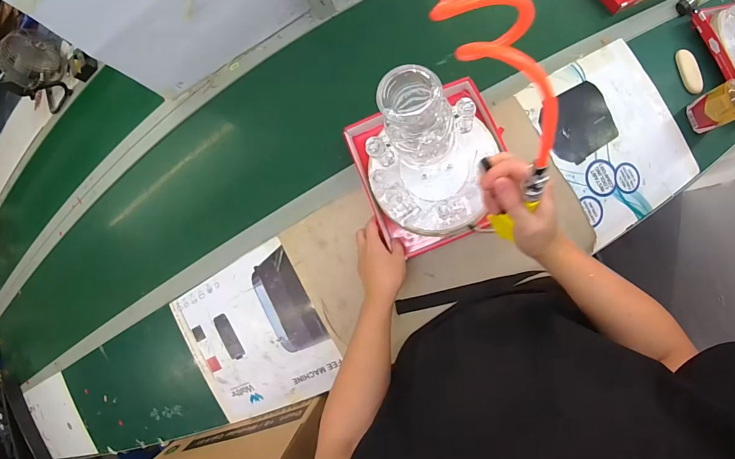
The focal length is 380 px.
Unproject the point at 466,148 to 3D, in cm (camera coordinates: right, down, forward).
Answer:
(15.2, -12.4, 56.1)

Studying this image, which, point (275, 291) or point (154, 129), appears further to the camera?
point (154, 129)

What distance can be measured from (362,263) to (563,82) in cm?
47.6

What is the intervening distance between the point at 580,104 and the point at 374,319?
509mm

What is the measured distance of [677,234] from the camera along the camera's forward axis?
23.78 inches

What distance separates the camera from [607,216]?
1.842 feet

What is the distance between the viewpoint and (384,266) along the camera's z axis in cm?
56.3

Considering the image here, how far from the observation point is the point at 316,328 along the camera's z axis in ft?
2.210

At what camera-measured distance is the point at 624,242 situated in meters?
0.942

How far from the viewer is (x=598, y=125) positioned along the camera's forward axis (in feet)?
1.853

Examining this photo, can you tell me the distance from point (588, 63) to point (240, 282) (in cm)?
78.6

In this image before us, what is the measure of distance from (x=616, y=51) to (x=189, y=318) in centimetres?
102.8

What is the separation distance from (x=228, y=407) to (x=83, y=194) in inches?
26.90

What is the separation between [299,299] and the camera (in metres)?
0.681

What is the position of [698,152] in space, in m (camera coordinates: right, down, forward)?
(0.634, -0.139, 0.509)

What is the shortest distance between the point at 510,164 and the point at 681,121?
50.4cm

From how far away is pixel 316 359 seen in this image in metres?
0.673

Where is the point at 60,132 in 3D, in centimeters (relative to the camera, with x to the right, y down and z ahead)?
(-89.1, -26.6, 80.5)

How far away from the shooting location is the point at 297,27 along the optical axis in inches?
27.34
